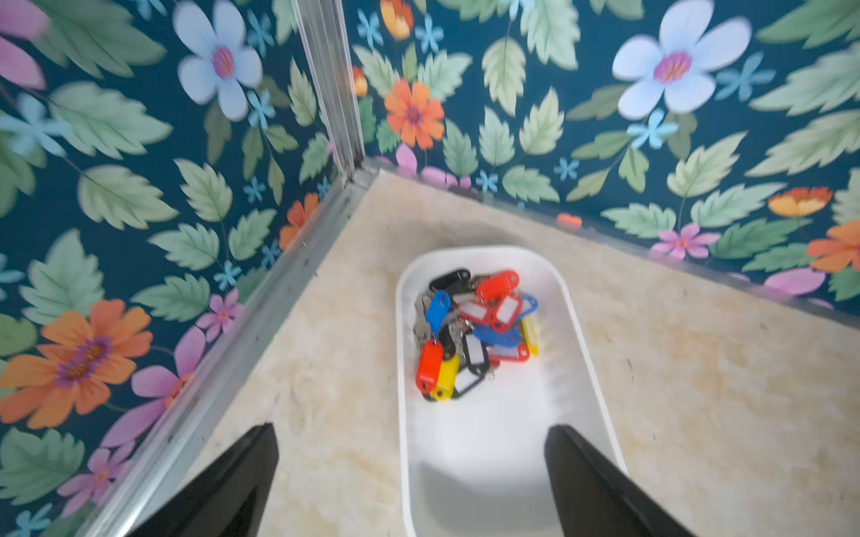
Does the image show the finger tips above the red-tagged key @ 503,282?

No

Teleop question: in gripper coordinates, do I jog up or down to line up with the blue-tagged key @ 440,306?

Down

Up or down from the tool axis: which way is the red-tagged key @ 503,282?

Down

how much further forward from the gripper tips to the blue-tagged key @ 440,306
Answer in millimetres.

196 mm

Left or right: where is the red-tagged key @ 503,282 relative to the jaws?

Right

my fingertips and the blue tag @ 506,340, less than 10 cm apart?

No

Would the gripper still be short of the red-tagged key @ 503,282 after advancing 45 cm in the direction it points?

No

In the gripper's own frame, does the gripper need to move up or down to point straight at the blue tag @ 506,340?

Down

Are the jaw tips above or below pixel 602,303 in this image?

Below

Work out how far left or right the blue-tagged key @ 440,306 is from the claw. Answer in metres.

0.020 m right

